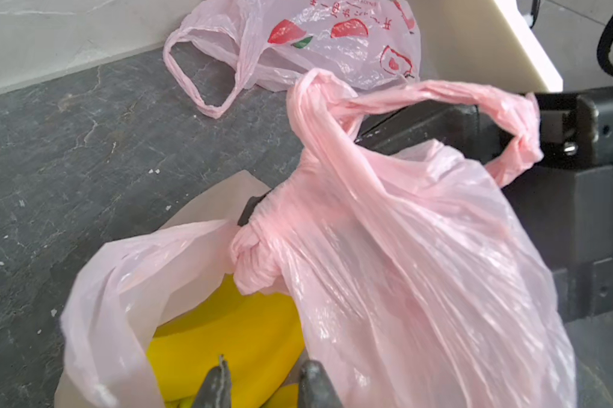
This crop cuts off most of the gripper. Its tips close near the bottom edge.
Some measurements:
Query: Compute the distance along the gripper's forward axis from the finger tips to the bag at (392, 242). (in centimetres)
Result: 2.2
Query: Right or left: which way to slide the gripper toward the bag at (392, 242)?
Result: right
